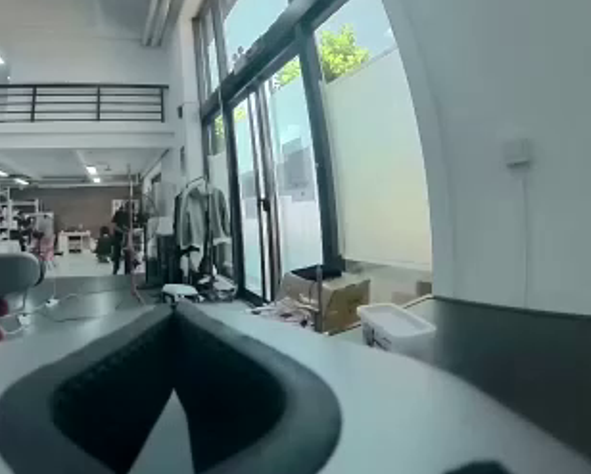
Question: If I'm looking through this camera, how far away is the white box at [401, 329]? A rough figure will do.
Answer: Close to 51cm.

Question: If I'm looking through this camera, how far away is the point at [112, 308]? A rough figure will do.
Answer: Close to 288cm.

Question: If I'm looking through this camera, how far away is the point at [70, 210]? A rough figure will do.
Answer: Close to 444cm.

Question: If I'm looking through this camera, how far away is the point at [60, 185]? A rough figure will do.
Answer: Close to 431cm.

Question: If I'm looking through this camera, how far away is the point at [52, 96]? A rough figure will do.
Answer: Close to 339cm.

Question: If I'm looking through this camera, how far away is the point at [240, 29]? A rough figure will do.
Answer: Close to 285cm.

